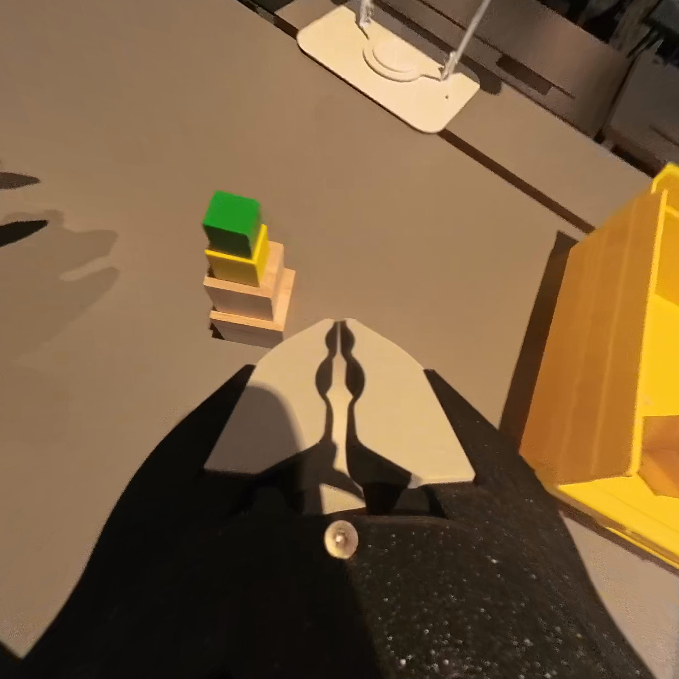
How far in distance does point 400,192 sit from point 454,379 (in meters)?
0.218

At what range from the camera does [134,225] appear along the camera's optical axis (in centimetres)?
25.9

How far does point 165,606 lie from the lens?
0.041 m

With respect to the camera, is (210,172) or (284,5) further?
(284,5)

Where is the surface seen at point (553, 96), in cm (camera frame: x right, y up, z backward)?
(93.0, 105.5, -123.7)

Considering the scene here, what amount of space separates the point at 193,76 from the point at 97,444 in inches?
15.44

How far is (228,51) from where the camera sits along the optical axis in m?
0.345

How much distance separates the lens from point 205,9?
35.9 centimetres

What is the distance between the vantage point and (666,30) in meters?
1.332

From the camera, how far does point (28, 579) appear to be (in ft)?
0.579

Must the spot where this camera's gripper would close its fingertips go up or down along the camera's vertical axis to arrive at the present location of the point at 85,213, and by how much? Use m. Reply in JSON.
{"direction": "up", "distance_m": 0.102}

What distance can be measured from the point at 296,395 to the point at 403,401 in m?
0.030

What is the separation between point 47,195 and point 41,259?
66 mm

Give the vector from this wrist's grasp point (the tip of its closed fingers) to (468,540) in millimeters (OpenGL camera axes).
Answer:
(22, -45, 95)

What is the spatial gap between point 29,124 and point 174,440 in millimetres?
398

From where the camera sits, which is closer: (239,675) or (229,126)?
(239,675)

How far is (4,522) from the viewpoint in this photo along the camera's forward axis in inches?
7.20

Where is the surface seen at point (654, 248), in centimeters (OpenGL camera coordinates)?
(24.1, 7.0, -21.8)

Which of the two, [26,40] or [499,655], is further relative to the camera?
[26,40]

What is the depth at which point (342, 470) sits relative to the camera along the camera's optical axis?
226 millimetres

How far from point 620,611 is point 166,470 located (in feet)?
1.192

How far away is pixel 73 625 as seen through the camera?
4.2cm

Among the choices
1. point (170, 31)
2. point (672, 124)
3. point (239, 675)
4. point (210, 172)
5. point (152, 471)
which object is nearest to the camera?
point (239, 675)

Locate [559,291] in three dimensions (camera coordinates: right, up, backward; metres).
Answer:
(0.246, 0.054, -0.319)

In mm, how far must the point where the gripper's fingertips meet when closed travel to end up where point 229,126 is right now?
303

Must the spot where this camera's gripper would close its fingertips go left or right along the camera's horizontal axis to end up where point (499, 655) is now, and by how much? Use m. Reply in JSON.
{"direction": "right", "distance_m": 0.022}

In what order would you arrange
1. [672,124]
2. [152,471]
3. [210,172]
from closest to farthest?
1. [152,471]
2. [210,172]
3. [672,124]
